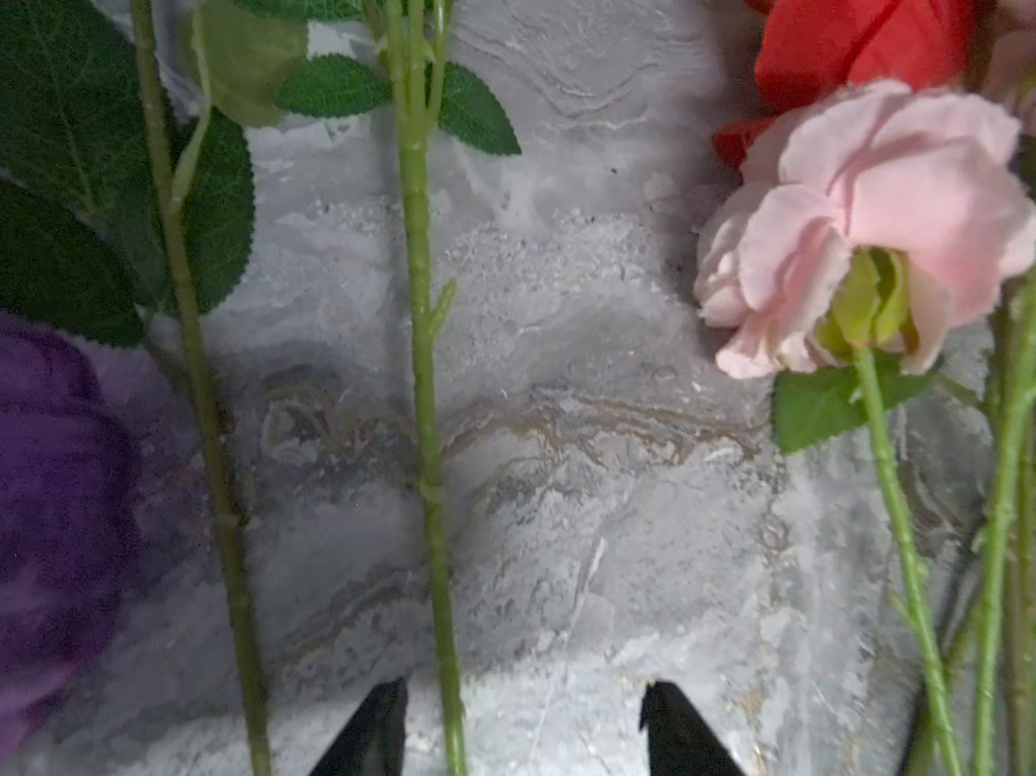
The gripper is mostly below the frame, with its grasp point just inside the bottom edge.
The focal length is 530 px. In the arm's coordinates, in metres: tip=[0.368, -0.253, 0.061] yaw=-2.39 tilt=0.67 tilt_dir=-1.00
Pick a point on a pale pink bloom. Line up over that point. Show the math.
Pale pink bloom: at (879, 168)
Going straight down, the gripper lands at: (498, 681)
Offset right in the picture ≈ 0.076 m
Offset up in the picture ≈ 0.109 m
Picture right, in the arm's axes = (cos(yaw), sin(yaw)) = (cos(-2.39), sin(-2.39)) = (-0.731, -0.683)
Picture up, in the arm's axes = (-sin(yaw), cos(yaw)) = (0.683, -0.731)
Move = offset right × picture right + offset up × picture up = 0.076 × (-0.731, -0.683) + 0.109 × (0.683, -0.731) = (0.019, -0.132) m
Target = tip + move = (0.368, -0.253) + (0.019, -0.132) = (0.387, -0.385) m
Length of the move = √(0.019² + (-0.132)²) = 0.133 m
Lined up before moving (within 0.02 m)? 0.133 ≥ 0.02, so no
